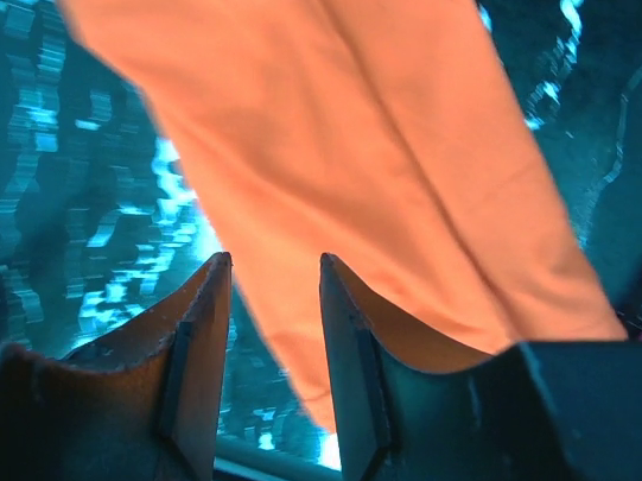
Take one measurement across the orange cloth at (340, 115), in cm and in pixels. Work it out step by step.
Real size ≈ 17.4 cm
Endpoints: (194, 187), (491, 43)
Size in the image = √((491 − 194)² + (187 − 43)²) = 330 px
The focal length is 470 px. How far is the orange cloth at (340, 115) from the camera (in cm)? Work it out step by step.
Depth = focal length × real size ÷ size in the image = 470 × 17.4 ÷ 330 = 24.8 cm
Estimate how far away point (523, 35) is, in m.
0.220
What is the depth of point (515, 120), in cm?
22.5
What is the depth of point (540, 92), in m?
0.224
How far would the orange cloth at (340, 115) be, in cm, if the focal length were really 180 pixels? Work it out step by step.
Depth = focal length × real size ÷ size in the image = 180 × 17.4 ÷ 330 = 9.5 cm
